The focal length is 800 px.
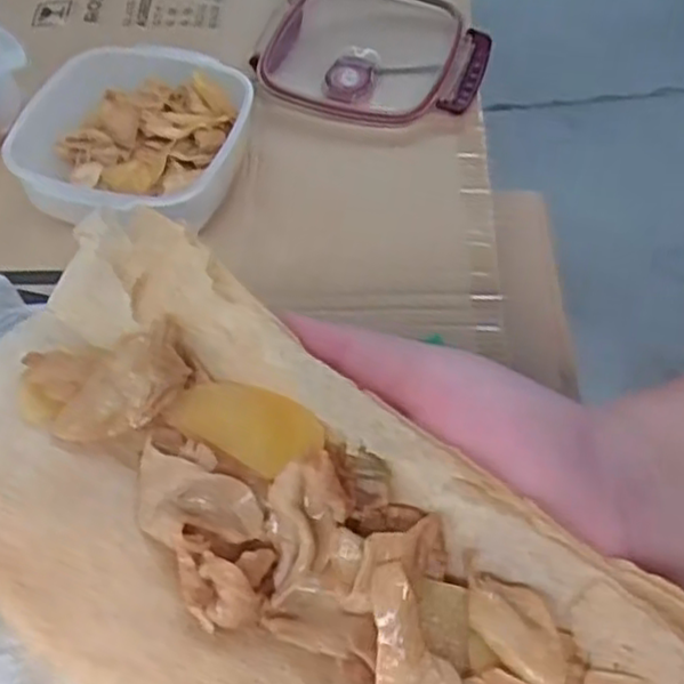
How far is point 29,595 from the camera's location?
0.208 meters

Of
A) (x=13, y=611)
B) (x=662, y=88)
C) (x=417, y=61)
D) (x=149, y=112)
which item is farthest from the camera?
(x=662, y=88)

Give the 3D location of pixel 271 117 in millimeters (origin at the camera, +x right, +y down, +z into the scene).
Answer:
(-56, -179, 637)

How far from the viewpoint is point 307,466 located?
0.233 meters

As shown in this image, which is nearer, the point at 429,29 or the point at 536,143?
the point at 429,29

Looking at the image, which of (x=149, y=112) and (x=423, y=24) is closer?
(x=149, y=112)

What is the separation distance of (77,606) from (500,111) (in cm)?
111.2

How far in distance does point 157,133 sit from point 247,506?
0.408 metres

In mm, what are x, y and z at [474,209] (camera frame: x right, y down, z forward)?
(97, -97, 587)

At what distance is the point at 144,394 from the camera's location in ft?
0.825

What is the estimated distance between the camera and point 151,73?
0.600m

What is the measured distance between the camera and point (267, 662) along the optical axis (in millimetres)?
216

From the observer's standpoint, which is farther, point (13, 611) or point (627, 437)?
point (627, 437)

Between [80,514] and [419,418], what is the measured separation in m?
0.103

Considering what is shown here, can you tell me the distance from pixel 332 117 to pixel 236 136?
0.085m

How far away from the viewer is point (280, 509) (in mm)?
233

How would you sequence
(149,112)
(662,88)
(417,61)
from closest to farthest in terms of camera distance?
(149,112) → (417,61) → (662,88)

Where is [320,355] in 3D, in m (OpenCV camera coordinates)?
(-0.007, 0.004, 0.246)

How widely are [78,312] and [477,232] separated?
0.359m

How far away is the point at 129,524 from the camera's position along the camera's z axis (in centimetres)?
23.3

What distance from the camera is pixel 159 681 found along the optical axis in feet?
0.654

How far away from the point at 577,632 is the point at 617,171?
1148mm

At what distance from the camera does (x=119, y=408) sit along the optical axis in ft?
0.819
